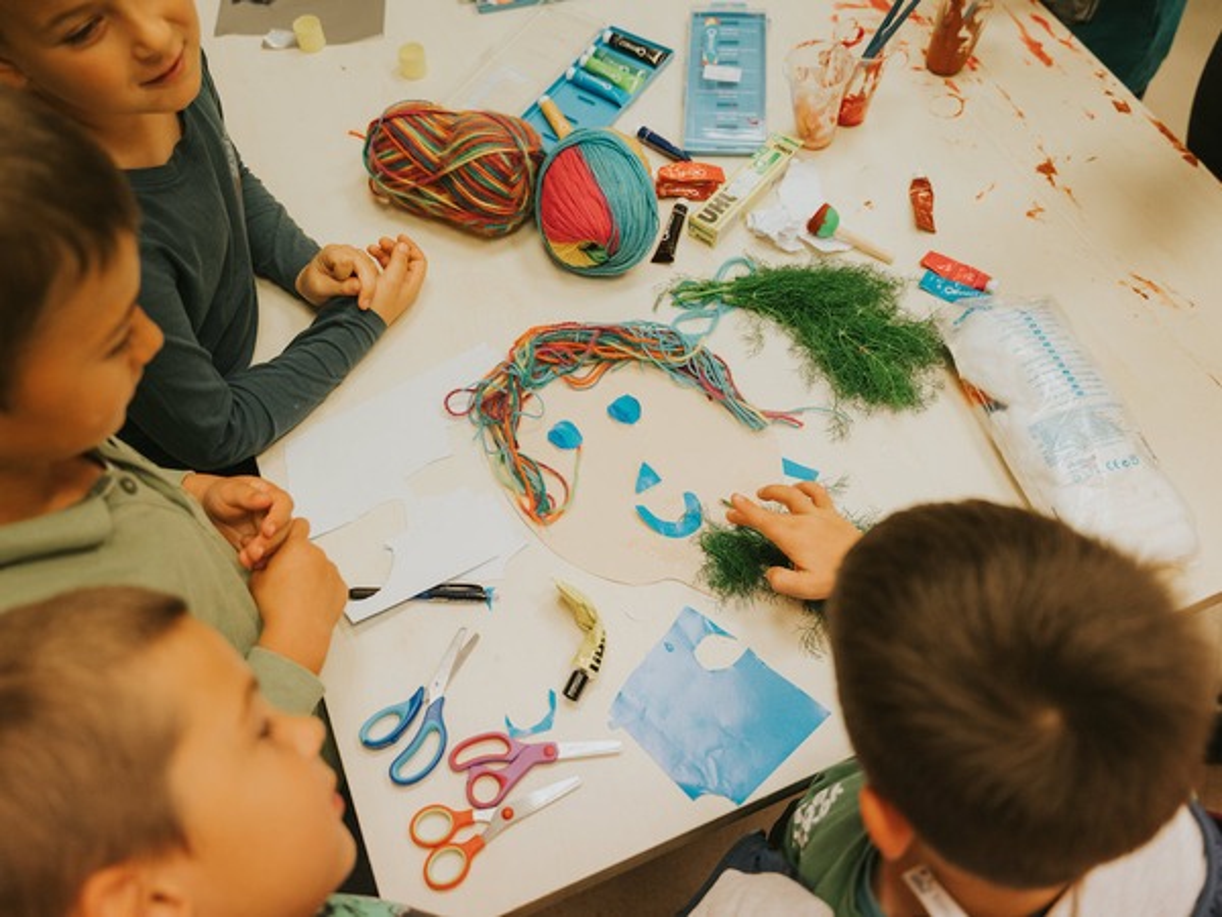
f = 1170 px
distance from the blue paper cutout seen at (713, 714) to the packaged craft supplies seen at (1064, 426): 13.1 inches
distance from the multicolored yarn ball seen at (455, 166) to the spot at (599, 439): 10.4 inches
distance from the pair of scissors seen at (465, 850) to the colorful yarn bundle seen at (585, 371): 14.7 inches
